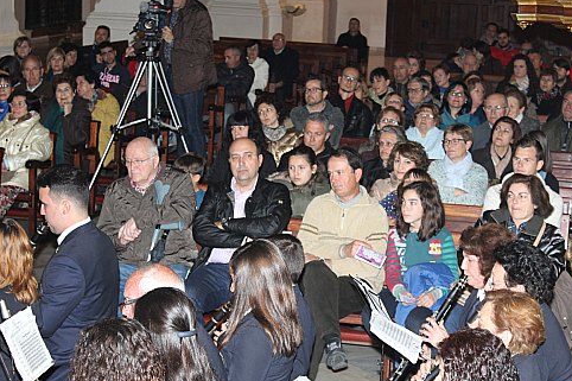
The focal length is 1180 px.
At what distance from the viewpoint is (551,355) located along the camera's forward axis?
4.77m

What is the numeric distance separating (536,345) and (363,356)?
10.8ft

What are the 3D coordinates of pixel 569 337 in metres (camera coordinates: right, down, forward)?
(1.54, 0.80, 6.42)

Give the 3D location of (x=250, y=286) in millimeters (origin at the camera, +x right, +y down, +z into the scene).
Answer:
(-135, 371, 4569)

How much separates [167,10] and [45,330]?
18.9 feet

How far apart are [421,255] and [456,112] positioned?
4.88 meters

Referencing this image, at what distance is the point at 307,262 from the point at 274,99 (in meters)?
4.86

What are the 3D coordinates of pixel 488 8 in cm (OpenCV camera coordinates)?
(423, -380, 2475)

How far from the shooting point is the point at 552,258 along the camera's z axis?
6398 mm

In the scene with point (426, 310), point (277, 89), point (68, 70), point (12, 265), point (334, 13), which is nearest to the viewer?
point (12, 265)

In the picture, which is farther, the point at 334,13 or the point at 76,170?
the point at 334,13

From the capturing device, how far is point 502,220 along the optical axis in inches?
272

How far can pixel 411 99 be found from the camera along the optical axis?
12096 millimetres

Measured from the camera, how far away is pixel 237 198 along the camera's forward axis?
23.9ft

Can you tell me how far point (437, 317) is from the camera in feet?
16.9

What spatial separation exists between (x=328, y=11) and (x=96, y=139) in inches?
573

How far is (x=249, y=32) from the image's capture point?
20.4m

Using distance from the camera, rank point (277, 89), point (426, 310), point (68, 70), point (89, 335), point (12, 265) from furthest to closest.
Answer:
1. point (277, 89)
2. point (68, 70)
3. point (426, 310)
4. point (12, 265)
5. point (89, 335)

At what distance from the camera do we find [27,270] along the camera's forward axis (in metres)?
5.06

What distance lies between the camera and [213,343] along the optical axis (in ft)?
13.6

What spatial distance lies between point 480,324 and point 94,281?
6.23 feet

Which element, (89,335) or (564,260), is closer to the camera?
(89,335)

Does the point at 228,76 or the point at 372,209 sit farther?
the point at 228,76
